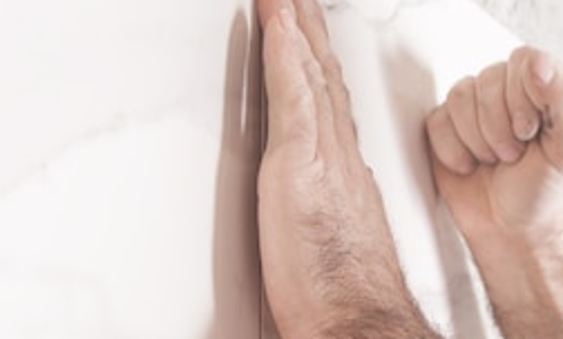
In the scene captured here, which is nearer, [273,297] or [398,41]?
[273,297]

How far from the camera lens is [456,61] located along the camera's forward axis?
934mm

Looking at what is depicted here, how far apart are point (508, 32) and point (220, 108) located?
618mm

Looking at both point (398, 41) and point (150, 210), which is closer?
point (150, 210)

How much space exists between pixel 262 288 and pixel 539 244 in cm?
37

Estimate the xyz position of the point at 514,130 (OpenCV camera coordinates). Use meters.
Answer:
(0.21, -0.04, 0.83)

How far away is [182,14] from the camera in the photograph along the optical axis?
1.81ft

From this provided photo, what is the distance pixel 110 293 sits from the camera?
1.58 feet

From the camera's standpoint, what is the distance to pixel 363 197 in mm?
638

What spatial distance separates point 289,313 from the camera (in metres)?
0.60

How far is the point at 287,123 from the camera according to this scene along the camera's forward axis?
608mm

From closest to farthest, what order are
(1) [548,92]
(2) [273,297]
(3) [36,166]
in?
(3) [36,166], (2) [273,297], (1) [548,92]

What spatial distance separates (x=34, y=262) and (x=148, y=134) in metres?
0.11

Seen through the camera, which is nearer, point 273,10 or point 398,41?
point 273,10

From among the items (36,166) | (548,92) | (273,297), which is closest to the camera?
(36,166)

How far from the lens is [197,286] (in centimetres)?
55

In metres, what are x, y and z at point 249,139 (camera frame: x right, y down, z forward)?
(-0.02, -0.02, 0.62)

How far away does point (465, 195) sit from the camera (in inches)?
34.8

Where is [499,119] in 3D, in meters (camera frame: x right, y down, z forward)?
(0.20, -0.05, 0.83)

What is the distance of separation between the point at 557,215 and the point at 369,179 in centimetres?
30

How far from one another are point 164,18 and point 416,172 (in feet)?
1.20

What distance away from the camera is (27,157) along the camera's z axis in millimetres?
438
